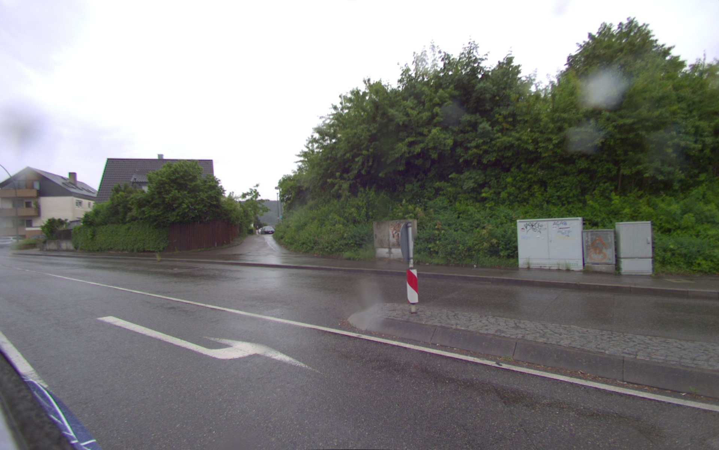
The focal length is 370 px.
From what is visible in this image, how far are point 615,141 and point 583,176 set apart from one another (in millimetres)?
1540

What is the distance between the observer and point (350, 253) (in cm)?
1617

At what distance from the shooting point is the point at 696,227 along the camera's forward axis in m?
11.6

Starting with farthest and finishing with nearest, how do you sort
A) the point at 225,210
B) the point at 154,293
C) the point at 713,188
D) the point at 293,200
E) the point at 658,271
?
the point at 293,200
the point at 225,210
the point at 713,188
the point at 658,271
the point at 154,293

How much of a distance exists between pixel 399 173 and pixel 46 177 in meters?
62.8

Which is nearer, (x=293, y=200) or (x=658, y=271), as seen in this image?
(x=658, y=271)

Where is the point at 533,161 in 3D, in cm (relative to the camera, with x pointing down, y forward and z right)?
(-262, 1612, 776)

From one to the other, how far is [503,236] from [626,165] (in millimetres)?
5195

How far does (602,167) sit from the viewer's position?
1365cm

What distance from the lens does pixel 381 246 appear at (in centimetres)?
1566

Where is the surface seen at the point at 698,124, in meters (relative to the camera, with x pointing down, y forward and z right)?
(-3.24, 12.61, 11.63)

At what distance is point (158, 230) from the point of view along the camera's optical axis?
22824mm

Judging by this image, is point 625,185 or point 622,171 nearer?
point 622,171

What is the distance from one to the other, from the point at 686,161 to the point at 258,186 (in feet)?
137

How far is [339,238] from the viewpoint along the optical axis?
17.0 meters

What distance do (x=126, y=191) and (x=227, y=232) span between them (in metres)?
7.66

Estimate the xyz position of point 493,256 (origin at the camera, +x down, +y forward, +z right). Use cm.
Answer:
(110, 1281, 478)

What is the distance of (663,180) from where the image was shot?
1410 centimetres

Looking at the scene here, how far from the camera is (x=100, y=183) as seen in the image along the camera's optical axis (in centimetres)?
3625

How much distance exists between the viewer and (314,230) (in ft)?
63.3

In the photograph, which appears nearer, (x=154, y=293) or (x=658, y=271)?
(x=154, y=293)

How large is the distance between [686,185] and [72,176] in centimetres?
7874

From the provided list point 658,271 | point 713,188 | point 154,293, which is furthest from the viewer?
point 713,188
